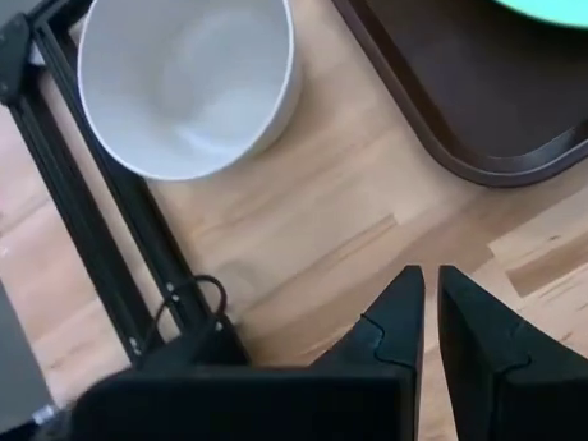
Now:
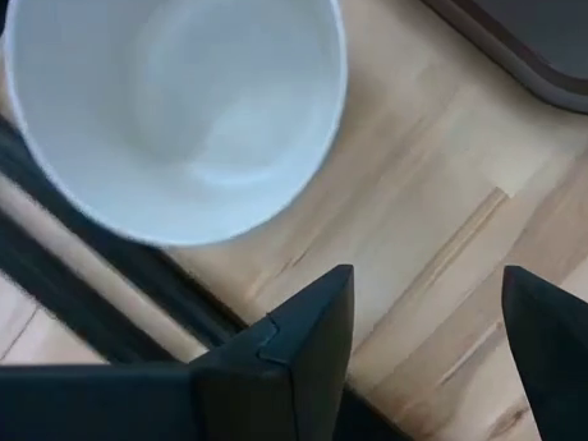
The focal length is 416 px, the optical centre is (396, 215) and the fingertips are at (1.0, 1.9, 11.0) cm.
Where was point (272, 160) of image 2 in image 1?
[231, 136]
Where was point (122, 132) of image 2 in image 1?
[141, 89]
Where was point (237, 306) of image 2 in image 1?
[181, 242]
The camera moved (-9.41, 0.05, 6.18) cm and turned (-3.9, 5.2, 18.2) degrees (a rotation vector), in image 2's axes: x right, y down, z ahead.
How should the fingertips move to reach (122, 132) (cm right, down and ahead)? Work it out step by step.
Same point in image 1: (141, 89)
Lens distortion: small
With the camera's turn undone = (141, 89) rotated by (3.9, -5.2, -18.2) degrees = (47, 149)
Parallax in x = 47 - 122 = -75 px
Pixels from centre = 47 - 396 = -349 px
Depth = (focal length · move right - pixels from centre · move ahead) / parallax = (416 · (-9.41) - (-349) · 6.18) / (-75) = (-3914.56 - (-2156.82)) / (-75) = -1757.74 / (-75) = 23.4 cm
Right of the camera ≈ -15.7 cm
Down from the camera ≈ -4.7 cm
Offset = (right, down, depth) - fingertips = (-15.7, -4.7, 23.4) - (1.0, 1.9, 11.0) = (-16.7, -6.6, 12.4) cm
Between the fingers? no
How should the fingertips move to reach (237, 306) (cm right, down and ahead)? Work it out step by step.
Same point in image 1: (181, 242)
Lens distortion: small
With the camera's turn undone = (181, 242) rotated by (3.9, -5.2, -18.2) degrees = (149, 290)
Parallax in x = 149 - 237 = -88 px
Pixels from centre = 149 - 396 = -247 px
Depth = (focal length · move right - pixels from centre · move ahead) / parallax = (416 · (-9.41) - (-247) · 6.18) / (-88) = (-3914.56 - (-1526.46)) / (-88) = -2388.1 / (-88) = 27.1 cm
Right of the camera = (x - centre x) · depth / focal length = (237 - 396) · 27.1 / 416 = -10.4 cm
Down from the camera = (y - centre y) · depth / focal length = (306 - 215) · 27.1 / 416 = 5.9 cm
Offset = (right, down, depth) - fingertips = (-10.4, 5.9, 27.1) - (1.0, 1.9, 11.0) = (-11.4, 4.0, 16.1) cm
Between the fingers? no
